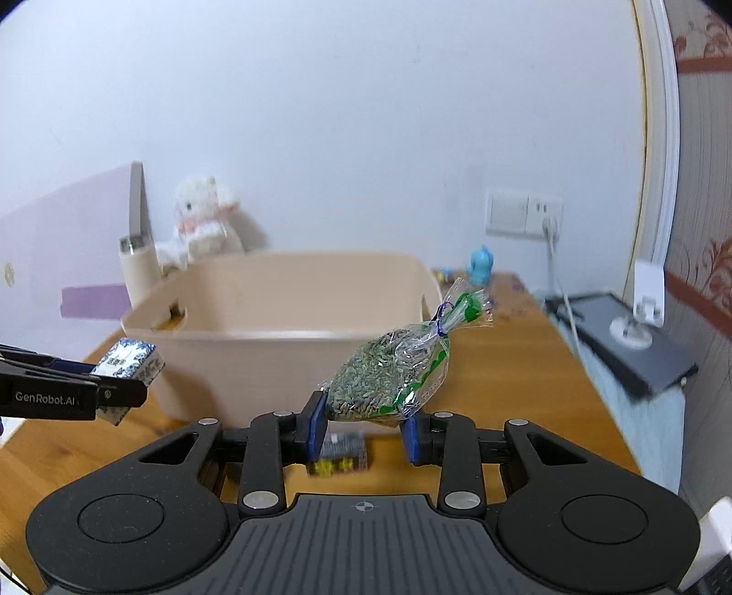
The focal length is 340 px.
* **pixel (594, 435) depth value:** 28.1 centimeters.
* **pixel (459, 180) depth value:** 61.2 centimeters.
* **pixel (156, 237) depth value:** 71.9 centimeters.
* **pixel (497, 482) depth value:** 24.1 centimeters.
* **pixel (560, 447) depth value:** 7.3 centimeters.
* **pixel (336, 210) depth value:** 66.4 centimeters.
